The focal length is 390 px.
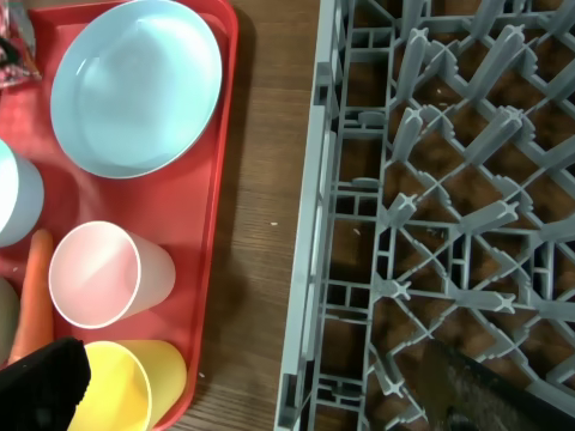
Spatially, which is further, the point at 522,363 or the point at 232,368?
the point at 232,368

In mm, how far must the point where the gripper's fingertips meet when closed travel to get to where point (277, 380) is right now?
243

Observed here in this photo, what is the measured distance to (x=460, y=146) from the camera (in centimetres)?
30.6

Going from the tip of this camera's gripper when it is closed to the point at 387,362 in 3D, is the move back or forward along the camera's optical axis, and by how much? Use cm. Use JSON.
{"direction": "forward", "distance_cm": 18.3}

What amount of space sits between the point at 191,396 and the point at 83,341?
12.1 cm

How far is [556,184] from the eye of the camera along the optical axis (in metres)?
0.305

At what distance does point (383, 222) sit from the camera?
0.306 metres

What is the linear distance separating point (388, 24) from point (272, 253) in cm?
21.5

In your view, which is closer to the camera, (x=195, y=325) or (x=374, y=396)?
(x=374, y=396)

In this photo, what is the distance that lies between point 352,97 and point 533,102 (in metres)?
0.134

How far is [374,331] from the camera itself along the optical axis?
30.7 cm

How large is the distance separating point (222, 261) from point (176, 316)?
0.064 metres

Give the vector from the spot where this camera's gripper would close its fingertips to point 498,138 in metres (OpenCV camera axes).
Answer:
(0.139, -0.082, 0.158)

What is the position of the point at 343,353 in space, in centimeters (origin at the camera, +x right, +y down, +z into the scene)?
(4.3, 10.8, 30.8)

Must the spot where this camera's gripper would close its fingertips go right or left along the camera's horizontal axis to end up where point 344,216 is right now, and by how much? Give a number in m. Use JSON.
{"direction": "right", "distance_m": 0.053}

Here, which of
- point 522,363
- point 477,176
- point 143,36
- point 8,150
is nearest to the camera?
point 522,363

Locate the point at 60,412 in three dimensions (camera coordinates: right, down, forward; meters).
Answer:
(-0.049, 0.043, 0.079)

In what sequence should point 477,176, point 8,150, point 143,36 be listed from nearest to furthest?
point 477,176, point 8,150, point 143,36

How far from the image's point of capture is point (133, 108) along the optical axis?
374mm

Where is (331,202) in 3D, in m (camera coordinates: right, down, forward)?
(0.033, -0.010, 0.310)

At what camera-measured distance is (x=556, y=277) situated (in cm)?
29.0

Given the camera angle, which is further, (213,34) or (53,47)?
(53,47)

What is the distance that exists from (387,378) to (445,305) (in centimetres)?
8.7

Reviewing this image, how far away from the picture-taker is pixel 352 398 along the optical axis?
290 mm

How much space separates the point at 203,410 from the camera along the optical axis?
0.321 metres

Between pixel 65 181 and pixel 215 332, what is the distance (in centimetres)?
22.0

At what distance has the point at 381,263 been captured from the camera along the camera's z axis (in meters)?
0.306
